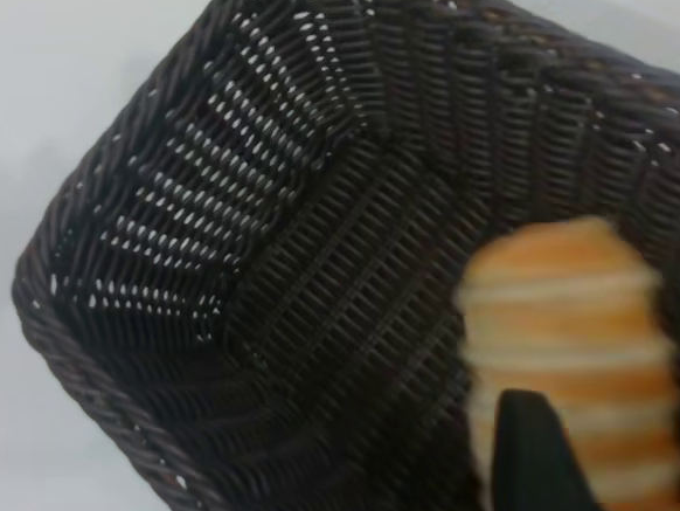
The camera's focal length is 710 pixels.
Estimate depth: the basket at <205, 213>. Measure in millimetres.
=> About 328 mm.
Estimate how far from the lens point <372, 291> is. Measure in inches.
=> About 13.2 in.
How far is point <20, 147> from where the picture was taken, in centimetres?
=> About 45.6 cm.
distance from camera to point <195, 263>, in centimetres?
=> About 34.0 cm.
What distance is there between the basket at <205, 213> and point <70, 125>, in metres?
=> About 0.171 m.
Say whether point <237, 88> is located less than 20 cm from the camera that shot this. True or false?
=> False.
